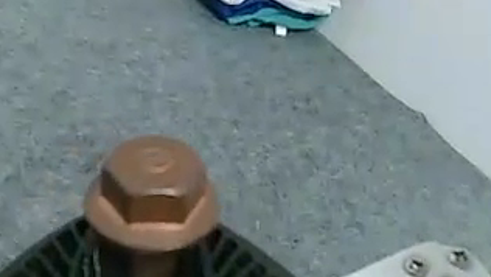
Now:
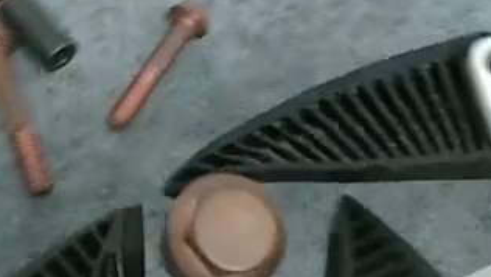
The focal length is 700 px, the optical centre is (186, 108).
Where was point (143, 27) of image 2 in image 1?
out of view
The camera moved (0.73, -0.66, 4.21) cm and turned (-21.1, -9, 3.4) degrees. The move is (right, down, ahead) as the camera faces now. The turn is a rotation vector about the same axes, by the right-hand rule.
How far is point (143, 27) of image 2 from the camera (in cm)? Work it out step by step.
In image 1: out of view, so can't triangulate
Depth by eye ~ 33.3 cm
